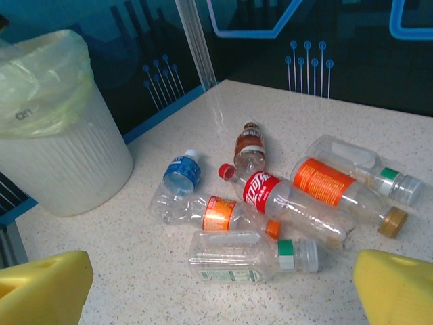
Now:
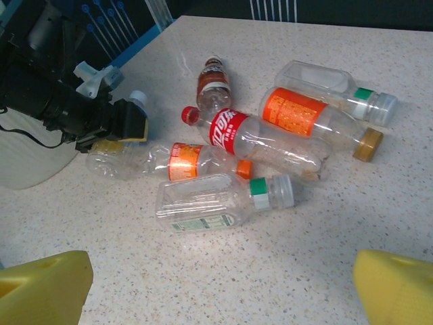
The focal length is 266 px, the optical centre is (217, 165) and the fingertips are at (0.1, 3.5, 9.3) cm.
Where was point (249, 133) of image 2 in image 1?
[280, 196]
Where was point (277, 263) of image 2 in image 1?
out of view
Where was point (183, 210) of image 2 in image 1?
[213, 260]
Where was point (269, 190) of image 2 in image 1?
[295, 253]
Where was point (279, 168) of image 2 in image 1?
[305, 232]
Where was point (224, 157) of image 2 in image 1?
[255, 215]
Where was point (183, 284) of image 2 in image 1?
out of view
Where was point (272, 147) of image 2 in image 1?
[300, 212]
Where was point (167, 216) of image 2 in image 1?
[199, 263]
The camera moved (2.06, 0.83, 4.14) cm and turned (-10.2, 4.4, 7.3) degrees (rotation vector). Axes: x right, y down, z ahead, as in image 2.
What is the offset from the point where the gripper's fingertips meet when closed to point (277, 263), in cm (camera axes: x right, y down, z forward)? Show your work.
Same point in image 1: out of view, so can't triangulate
Depth ≈ 29.6 cm
Right of the camera = (x − centre x) × depth / focal length = (277 − 217) × 29.6 / 266 = 6.7 cm
Down from the camera = (y − centre y) × depth / focal length = (263 − 165) × 29.6 / 266 = 10.9 cm
From the fingertips = (right, down, depth) − fingertips = (6.7, 10.9, 29.6) − (0.1, 3.5, 9.3) = (6.6, 7.4, 20.3) cm
Between the fingers? no
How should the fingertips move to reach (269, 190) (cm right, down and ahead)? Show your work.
Same point in image 1: (295, 253)
Lens distortion: small
Without the rotation = (295, 253) rotated by (10.2, -4.4, -7.3) degrees = (278, 193)
Shift in x = 278 − 269 = 9 px, too small to triangulate
Depth ≈ 30.3 cm
Right of the camera = (x − centre x) × depth / focal length = (269 − 217) × 30.3 / 266 = 5.9 cm
Down from the camera = (y − centre y) × depth / focal length = (190 − 165) × 30.3 / 266 = 2.8 cm
From the fingertips = (right, down, depth) − fingertips = (5.9, 2.8, 30.3) − (0.1, 3.5, 9.3) = (5.8, -0.7, 21.0) cm
Between the fingers? no
